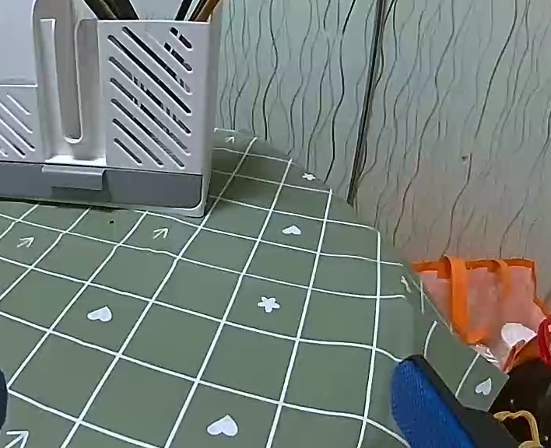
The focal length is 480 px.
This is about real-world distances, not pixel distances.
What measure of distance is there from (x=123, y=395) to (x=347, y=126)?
2.002ft

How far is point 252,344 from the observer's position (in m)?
0.28

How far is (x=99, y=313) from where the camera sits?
285 mm

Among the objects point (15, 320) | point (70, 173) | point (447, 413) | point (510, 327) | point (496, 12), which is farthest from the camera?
point (510, 327)

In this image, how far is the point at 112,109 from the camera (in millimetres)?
342

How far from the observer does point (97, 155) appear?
0.37 metres

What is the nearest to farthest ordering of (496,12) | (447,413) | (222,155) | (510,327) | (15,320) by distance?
(447,413) < (15,320) < (222,155) < (496,12) < (510,327)

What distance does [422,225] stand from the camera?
803mm

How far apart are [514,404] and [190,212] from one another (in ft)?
1.55

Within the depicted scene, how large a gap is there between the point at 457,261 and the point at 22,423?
60.2 centimetres

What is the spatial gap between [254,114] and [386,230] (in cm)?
30.0

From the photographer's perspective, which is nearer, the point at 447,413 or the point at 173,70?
the point at 447,413

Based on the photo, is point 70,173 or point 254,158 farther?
point 254,158

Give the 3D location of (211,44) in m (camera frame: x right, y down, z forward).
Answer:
(-0.043, -0.128, 0.322)

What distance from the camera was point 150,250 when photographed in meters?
0.35

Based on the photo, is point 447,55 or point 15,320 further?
point 447,55

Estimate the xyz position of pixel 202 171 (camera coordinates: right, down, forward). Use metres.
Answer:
(-0.057, -0.042, 0.376)

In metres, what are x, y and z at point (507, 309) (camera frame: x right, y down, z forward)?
(0.375, 0.132, 0.695)

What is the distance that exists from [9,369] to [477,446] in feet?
0.82

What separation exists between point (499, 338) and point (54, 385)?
25.05 inches

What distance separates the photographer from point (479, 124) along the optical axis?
0.70 meters

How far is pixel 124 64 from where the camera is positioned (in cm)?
32.2

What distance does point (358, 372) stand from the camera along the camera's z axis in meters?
0.27
